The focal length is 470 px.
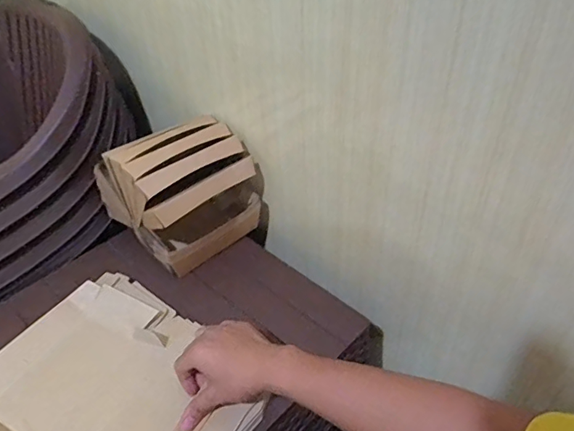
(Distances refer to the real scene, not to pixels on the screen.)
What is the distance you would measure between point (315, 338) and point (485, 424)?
0.273 meters

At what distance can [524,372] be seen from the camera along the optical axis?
59.8 centimetres

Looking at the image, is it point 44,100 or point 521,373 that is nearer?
point 521,373

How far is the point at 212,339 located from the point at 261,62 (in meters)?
0.378

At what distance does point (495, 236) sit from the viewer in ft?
1.716

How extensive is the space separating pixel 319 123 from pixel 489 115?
24.0cm

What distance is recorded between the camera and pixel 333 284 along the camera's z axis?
0.791 m

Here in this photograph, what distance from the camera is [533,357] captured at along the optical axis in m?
0.579

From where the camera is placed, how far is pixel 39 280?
782 millimetres

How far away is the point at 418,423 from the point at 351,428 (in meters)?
0.068

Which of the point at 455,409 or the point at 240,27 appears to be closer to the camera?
the point at 455,409

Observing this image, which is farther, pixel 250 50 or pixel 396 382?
pixel 250 50

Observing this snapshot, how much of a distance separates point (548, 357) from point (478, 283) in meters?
0.120

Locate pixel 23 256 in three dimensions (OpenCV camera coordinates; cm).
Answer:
(-41.7, 6.5, 77.0)

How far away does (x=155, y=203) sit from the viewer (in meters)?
0.699

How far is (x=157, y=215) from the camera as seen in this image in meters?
0.681

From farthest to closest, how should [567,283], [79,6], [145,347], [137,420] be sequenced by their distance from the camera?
[79,6] > [145,347] > [137,420] > [567,283]

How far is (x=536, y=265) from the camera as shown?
50.8cm

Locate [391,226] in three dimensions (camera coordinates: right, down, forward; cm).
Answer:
(14.3, 1.5, 63.7)

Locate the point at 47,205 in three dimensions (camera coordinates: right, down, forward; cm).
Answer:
(-38.5, -1.5, 77.9)

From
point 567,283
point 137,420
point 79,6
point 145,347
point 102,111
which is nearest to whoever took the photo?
point 567,283

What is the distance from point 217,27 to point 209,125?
14.9 cm

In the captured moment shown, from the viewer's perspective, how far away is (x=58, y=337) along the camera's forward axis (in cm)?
66.1
